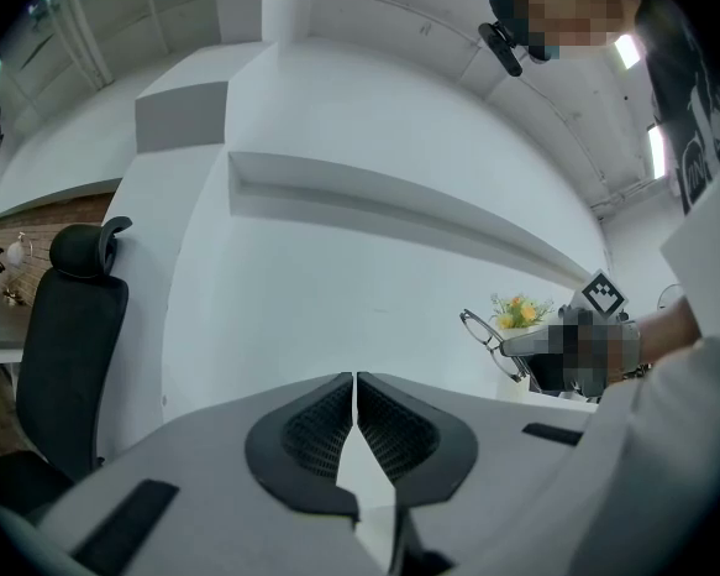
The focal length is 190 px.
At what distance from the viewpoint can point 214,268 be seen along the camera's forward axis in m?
0.51

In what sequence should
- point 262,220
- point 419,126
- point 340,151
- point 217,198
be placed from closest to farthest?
point 217,198
point 340,151
point 262,220
point 419,126

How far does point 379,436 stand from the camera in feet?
0.28

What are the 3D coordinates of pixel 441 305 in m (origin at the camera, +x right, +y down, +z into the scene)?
(0.338, 0.076, 0.742)

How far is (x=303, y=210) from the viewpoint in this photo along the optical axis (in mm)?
647

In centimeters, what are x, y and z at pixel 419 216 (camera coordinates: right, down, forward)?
(27.0, -31.9, 78.9)

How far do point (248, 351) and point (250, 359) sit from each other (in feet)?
0.08

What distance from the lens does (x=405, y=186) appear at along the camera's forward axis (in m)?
0.62

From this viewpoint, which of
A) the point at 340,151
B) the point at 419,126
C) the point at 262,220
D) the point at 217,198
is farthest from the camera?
the point at 419,126

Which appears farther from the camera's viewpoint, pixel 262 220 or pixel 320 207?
pixel 320 207

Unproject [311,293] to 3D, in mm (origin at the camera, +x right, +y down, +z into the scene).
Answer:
(-161, 19, 610)

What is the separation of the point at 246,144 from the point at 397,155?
21.24 inches

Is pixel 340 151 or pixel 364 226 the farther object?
pixel 364 226

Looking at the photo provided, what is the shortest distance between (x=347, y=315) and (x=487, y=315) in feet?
2.24

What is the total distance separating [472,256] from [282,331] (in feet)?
2.96

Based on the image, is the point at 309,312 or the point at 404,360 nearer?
the point at 309,312

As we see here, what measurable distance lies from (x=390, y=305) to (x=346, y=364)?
0.26 meters

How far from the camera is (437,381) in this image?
0.68 m

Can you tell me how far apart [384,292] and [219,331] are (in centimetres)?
58.5

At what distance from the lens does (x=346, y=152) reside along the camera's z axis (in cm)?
54.7

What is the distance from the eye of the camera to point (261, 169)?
545 millimetres

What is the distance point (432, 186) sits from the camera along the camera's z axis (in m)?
0.62

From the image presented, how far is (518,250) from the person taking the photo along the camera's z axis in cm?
98.9
